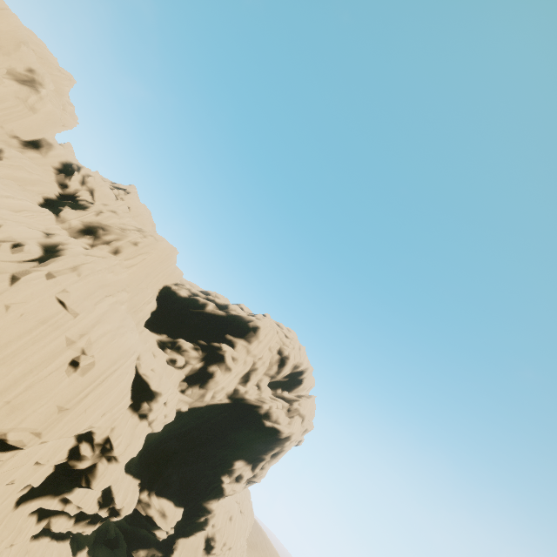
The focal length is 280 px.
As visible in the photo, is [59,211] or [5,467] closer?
[5,467]

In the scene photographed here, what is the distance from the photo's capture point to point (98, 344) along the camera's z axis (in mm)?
20656

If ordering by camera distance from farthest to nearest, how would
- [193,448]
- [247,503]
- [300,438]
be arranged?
1. [247,503]
2. [300,438]
3. [193,448]

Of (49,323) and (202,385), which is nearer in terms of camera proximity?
(49,323)

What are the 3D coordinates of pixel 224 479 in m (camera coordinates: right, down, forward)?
(-7.87, 29.51, 40.97)

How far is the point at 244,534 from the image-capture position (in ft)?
195

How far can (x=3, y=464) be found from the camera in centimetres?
1730

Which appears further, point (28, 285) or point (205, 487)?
point (205, 487)

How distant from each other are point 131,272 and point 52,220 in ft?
27.9

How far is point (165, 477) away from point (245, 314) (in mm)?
24652

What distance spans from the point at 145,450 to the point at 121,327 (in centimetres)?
2355

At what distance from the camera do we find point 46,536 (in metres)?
29.1

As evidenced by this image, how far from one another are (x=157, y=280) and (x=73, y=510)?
25.0 m

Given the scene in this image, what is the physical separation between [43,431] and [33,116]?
121ft

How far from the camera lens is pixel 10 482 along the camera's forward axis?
758 inches

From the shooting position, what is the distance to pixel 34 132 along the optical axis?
35.4m

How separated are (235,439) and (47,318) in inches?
1236

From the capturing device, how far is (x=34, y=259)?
66.6ft

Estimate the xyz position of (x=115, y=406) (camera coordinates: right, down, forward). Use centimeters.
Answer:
(-1368, 1069, 2334)

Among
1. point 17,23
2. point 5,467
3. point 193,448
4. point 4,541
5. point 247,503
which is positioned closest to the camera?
point 5,467

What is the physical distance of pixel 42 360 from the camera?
1798 centimetres

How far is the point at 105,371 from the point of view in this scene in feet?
69.2

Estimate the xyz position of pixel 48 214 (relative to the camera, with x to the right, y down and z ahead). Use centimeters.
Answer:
(-2239, -622, 2709)
